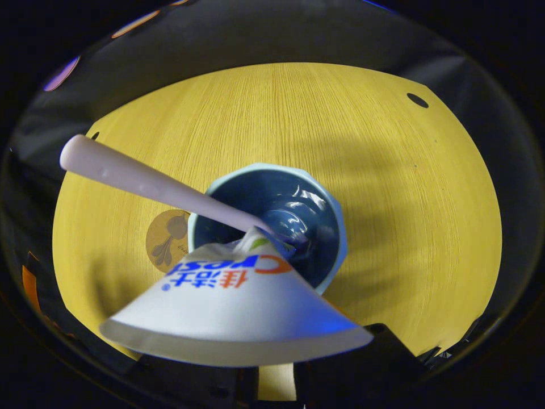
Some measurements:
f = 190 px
Give the depth of pixel (x=238, y=222) relative to the camera. In centimeters, please. Just the number. 9.5
Say how far pixel (x=267, y=89) is from pixel (x=235, y=201). In centimeters, please. Just the number. 26.5
What's the depth to pixel (x=377, y=184)? In centimeters, please. Just the number. 18.7
How far is pixel (x=384, y=95) from me, looking through this camera? In centimeters, please. Just the number. 23.9
Farther one, pixel (x=300, y=233) or pixel (x=235, y=201)? pixel (x=300, y=233)
Checking: how far is pixel (x=423, y=170) from my camera right now? In centimeters, please. Just the number. 18.6
Depth to pixel (x=267, y=89), please. In centimeters, please. Just the number. 25.6
How far does pixel (x=423, y=170) sit from pixel (x=300, y=233)? In centimeters, please. Just the number. 21.1
